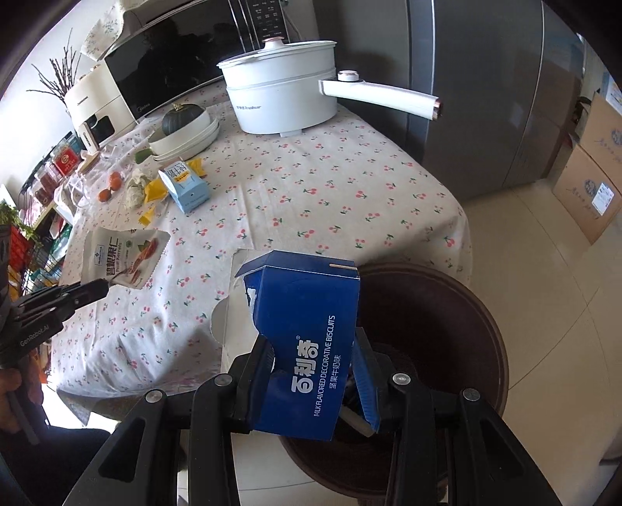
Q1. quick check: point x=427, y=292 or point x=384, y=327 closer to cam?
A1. Point x=427, y=292.

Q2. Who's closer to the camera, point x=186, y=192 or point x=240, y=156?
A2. Point x=186, y=192, it seems.

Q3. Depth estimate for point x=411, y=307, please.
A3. About 307 millimeters.

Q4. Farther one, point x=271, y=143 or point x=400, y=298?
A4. Point x=271, y=143 is the farther one.

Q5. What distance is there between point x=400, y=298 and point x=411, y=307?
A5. That's roughly 27 millimeters.

